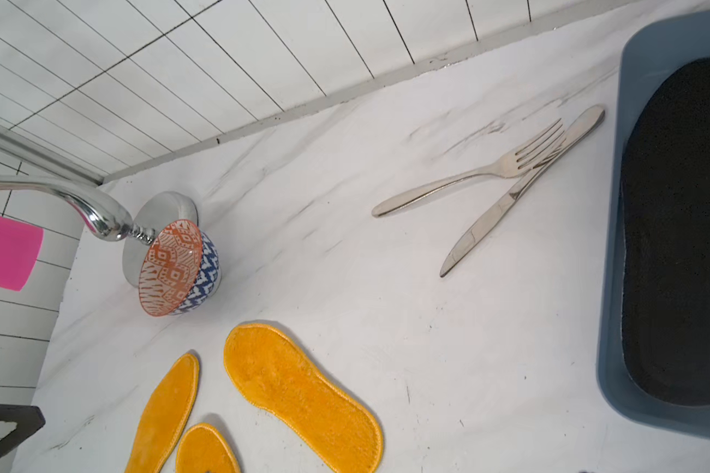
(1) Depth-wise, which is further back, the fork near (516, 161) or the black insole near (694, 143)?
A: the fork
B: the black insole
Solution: A
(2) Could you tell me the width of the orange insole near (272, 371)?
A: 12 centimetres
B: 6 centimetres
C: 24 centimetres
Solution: B
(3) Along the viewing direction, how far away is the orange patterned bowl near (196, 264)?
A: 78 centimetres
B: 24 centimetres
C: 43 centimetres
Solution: C
